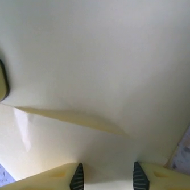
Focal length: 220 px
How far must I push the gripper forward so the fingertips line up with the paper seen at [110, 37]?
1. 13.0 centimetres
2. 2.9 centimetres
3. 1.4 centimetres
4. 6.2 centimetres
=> 3.
